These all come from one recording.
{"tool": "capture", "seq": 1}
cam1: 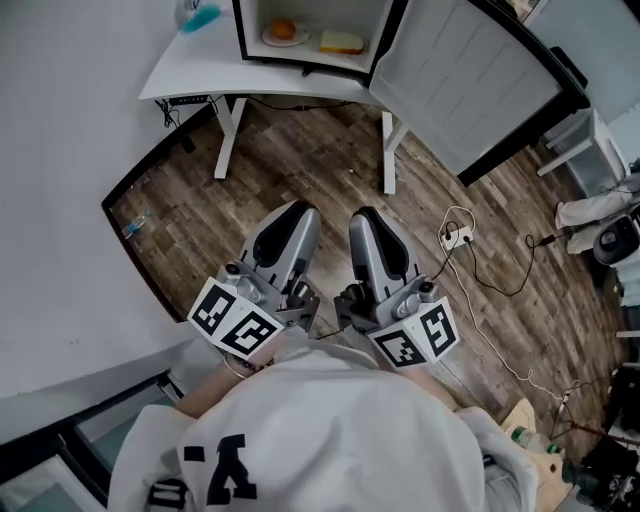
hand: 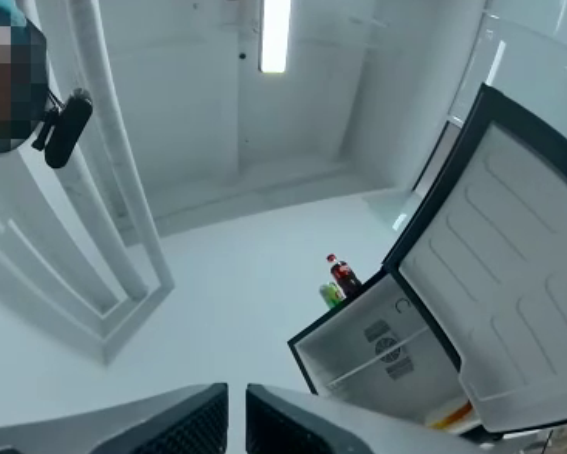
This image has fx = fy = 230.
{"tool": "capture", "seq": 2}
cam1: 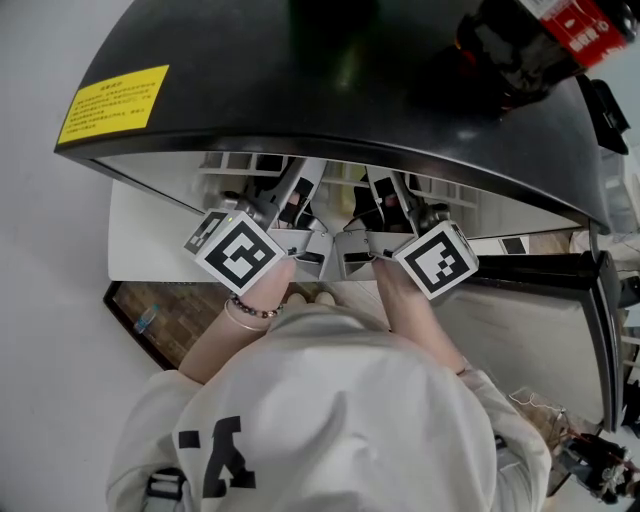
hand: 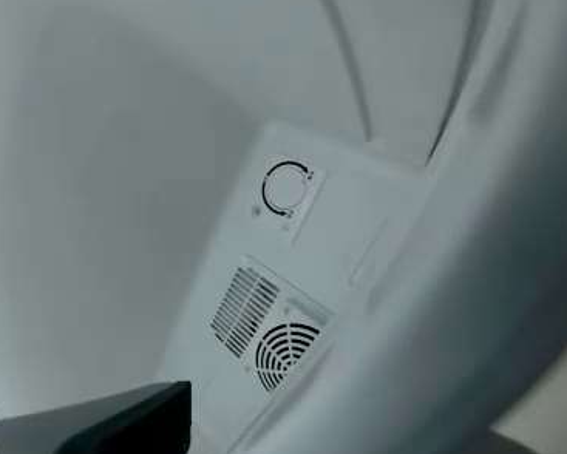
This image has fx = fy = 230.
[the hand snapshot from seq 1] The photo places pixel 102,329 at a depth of 110 cm.
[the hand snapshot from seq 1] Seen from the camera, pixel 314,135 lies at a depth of 276 cm.
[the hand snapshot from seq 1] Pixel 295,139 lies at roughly 269 cm from the camera.
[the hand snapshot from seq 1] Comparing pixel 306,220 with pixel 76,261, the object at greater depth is pixel 306,220.
